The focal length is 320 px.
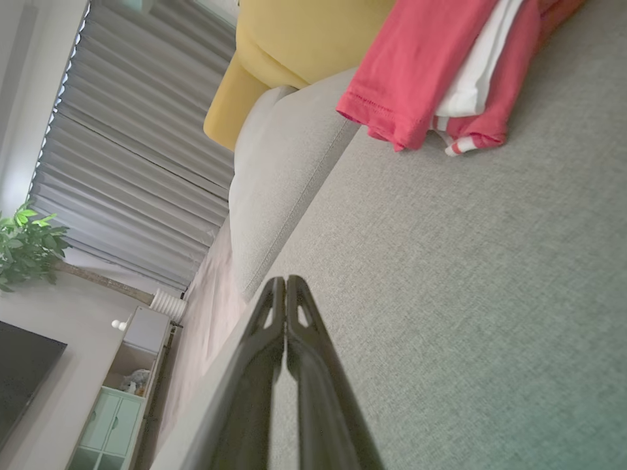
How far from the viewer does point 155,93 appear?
10.430 feet

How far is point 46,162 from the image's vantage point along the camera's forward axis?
3.175 meters

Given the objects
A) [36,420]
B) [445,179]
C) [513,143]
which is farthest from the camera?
[36,420]

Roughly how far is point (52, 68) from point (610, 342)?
13.525 feet

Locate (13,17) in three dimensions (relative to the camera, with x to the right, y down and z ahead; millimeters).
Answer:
(-2425, -1781, 2402)

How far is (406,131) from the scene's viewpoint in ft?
0.712

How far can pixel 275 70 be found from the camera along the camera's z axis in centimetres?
165.2

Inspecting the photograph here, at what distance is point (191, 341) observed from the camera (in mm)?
2419

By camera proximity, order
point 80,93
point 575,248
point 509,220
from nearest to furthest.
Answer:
1. point 575,248
2. point 509,220
3. point 80,93

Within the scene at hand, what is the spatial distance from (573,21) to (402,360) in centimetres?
20.6

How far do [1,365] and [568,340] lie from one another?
302.1cm

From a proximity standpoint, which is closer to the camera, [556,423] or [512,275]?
[556,423]

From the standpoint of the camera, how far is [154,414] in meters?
2.362

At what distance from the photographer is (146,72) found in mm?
3099

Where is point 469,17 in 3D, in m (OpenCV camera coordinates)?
(0.089, -0.125, 0.199)

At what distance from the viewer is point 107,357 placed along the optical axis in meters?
2.548

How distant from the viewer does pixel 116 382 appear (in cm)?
236.3

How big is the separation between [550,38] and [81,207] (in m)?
4.227

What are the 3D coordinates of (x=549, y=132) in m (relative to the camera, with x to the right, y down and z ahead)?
(0.114, -0.049, 0.167)

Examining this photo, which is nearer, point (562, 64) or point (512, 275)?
point (512, 275)

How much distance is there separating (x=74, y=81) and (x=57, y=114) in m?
0.380

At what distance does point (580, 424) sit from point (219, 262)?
2.939 metres

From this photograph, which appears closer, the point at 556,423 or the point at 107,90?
the point at 556,423
